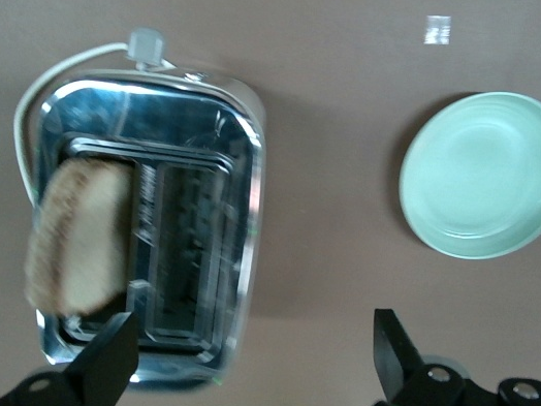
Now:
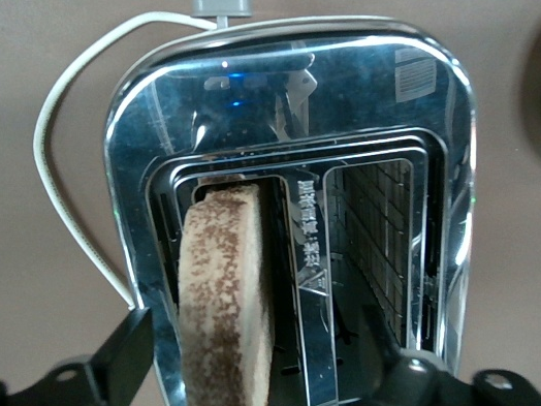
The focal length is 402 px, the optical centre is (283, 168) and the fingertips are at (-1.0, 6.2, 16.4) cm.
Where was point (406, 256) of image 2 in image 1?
[209, 236]
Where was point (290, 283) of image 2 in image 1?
[131, 229]
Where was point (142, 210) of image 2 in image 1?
[54, 158]
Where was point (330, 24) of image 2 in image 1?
[179, 84]
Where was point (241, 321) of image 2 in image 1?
[73, 223]
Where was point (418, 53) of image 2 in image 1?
[225, 111]
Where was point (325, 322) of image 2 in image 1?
[149, 263]
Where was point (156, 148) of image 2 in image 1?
[68, 126]
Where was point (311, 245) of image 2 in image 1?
[146, 208]
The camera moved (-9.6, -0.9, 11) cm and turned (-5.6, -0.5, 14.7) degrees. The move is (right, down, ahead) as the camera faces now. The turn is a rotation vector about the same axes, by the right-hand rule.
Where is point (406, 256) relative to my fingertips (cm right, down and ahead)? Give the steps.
Same point in image 1: (209, 236)
Lens distortion: small
Without the rotation = (209, 236) rotated by (5.6, 0.5, -14.7) degrees = (228, 212)
Disparity in x = 228 − 406 = -178 px
Pixels from centre = 228 − 283 = -55 px
Depth = (focal length × move right − pixels from centre × move ahead) ÷ disparity = (402 × (-9.6) − (-55) × 11) ÷ (-178) = (-3859.2 − (-605)) ÷ (-178) = -3254.2 ÷ (-178) = 18.3 cm
Right of the camera = (x − centre x) × depth ÷ focal length = (406 − 283) × 18.3 ÷ 402 = 5.6 cm
Down from the camera = (y − centre y) × depth ÷ focal length = (256 − 168) × 18.3 ÷ 402 = 4.0 cm
From the fingertips = (right, down, depth) − fingertips = (5.6, 4.0, 18.3) − (-1.0, 6.2, 16.4) = (6.6, -2.2, 1.9) cm
Between the fingers? no
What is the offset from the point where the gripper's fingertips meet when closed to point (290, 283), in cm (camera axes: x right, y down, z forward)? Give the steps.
Same point in image 1: (131, 229)
Lens distortion: small
Without the rotation = (131, 229) rotated by (5.6, 0.5, -14.7) degrees = (152, 225)
Disparity in x = 152 − 290 = -138 px
Pixels from centre = 152 − 283 = -131 px
Depth = (focal length × move right − pixels from centre × move ahead) ÷ disparity = (402 × (-9.6) − (-131) × 11) ÷ (-138) = (-3859.2 − (-1441)) ÷ (-138) = -2418.2 ÷ (-138) = 17.5 cm
Right of the camera = (x − centre x) × depth ÷ focal length = (290 − 283) × 17.5 ÷ 402 = 0.3 cm
Down from the camera = (y − centre y) × depth ÷ focal length = (283 − 168) × 17.5 ÷ 402 = 5.0 cm
From the fingertips = (right, down, depth) − fingertips = (0.3, 5.0, 17.5) − (-1.0, 6.2, 16.4) = (1.3, -1.2, 1.1) cm
Between the fingers? maybe
